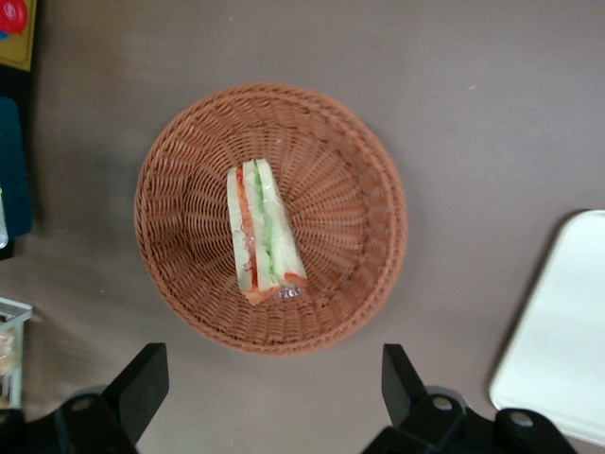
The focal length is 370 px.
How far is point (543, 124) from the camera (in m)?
0.38
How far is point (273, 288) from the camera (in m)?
0.33
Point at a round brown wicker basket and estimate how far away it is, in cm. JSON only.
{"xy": [335, 172], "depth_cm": 40.1}
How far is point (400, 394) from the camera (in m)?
0.12
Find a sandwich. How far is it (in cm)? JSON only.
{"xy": [269, 267], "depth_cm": 33.3}
